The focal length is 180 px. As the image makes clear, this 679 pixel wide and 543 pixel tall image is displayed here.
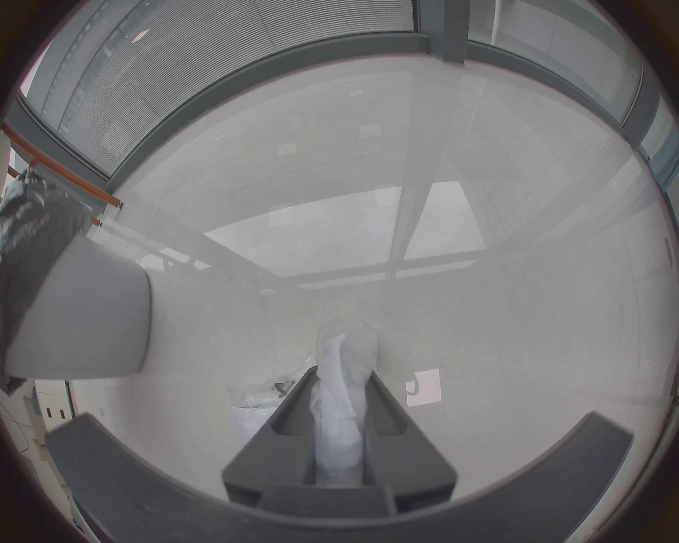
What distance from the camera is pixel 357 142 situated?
0.187 m

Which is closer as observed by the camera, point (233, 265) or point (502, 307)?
point (502, 307)

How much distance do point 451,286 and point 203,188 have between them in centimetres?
33.2

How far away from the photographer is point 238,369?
0.476 ft

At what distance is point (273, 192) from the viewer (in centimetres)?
18.8

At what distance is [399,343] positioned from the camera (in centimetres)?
13.0

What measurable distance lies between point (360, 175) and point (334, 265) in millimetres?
99

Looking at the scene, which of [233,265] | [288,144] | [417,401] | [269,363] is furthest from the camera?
[288,144]

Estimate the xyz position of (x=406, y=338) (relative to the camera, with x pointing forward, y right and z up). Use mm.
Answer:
(129, 52, -49)

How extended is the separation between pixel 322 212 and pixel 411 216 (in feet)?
0.269

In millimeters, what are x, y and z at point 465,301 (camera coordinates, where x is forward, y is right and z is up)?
(127, 102, -22)

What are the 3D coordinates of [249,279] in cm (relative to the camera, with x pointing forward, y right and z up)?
(16.4, -8.4, -0.6)

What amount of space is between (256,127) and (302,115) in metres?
0.083

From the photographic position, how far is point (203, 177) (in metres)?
0.230

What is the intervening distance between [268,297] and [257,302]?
0.042 ft

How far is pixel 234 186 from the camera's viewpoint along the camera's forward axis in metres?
0.206

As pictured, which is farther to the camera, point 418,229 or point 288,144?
point 288,144

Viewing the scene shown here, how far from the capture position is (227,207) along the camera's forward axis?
196 millimetres

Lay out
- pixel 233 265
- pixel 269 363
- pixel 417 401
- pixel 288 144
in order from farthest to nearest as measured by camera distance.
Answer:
pixel 288 144, pixel 233 265, pixel 269 363, pixel 417 401

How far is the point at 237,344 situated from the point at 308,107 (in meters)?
0.341

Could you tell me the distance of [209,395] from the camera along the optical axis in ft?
0.469

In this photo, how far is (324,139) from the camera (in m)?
0.198

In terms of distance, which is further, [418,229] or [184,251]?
[184,251]
